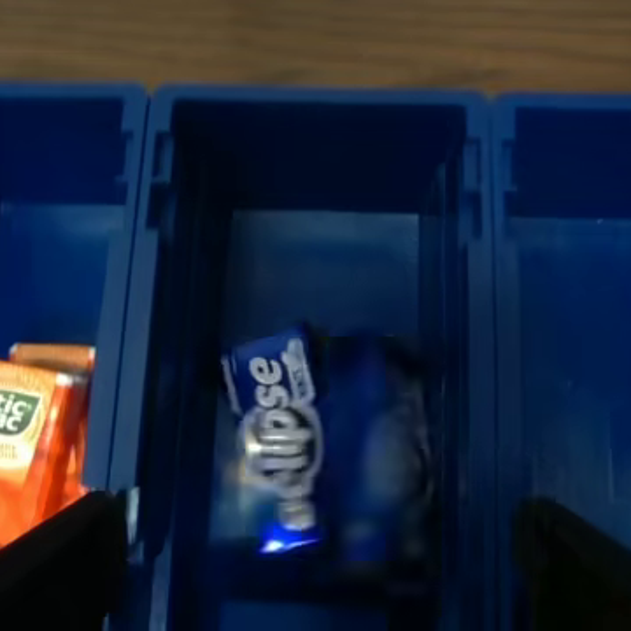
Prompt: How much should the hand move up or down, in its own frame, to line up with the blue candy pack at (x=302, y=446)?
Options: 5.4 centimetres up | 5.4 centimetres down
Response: 5.4 centimetres down

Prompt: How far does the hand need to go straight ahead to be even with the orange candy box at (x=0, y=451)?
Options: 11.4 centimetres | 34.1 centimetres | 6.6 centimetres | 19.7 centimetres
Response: 6.6 centimetres

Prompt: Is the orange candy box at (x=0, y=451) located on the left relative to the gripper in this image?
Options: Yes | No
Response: Yes

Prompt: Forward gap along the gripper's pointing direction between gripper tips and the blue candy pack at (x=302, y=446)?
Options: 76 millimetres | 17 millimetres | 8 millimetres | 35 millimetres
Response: 76 millimetres

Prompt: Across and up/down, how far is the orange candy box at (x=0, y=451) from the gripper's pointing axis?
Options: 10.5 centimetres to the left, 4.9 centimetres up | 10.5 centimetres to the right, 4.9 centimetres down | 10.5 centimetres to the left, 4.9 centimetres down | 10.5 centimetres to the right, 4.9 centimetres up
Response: 10.5 centimetres to the left, 4.9 centimetres down

